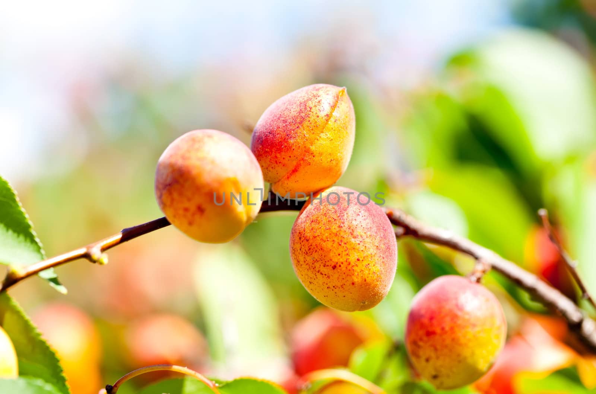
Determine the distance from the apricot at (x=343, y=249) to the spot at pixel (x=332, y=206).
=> 17 mm
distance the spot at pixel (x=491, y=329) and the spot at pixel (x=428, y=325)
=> 26 mm
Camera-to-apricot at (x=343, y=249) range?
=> 282 mm
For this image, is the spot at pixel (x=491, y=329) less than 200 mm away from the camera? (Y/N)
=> N
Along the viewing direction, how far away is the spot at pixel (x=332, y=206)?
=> 287 mm
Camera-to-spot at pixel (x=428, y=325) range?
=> 321 mm
